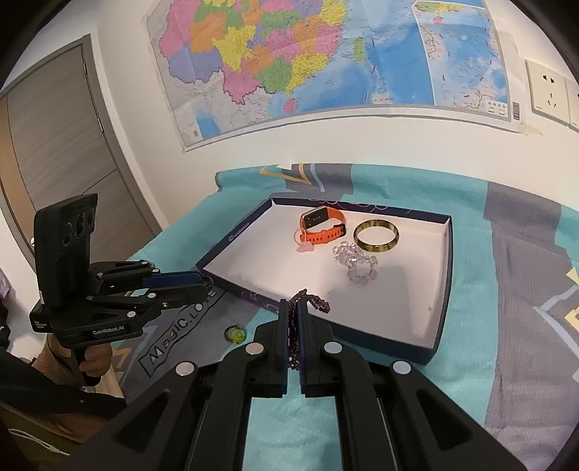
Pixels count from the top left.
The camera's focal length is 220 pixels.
Q: Not the pixel distance, the real one: how far is the orange watch at 320,215 from the map at 238,64? Give it in cm.
A: 40.2 cm.
Q: How wide do my fingers need to spread to hold the orange watch at 320,215? Give it in cm.
A: 6.7 cm.
Q: Looking at this photo, what's the depth of the map at 238,64? Give it in cm.
A: 36.0 cm.
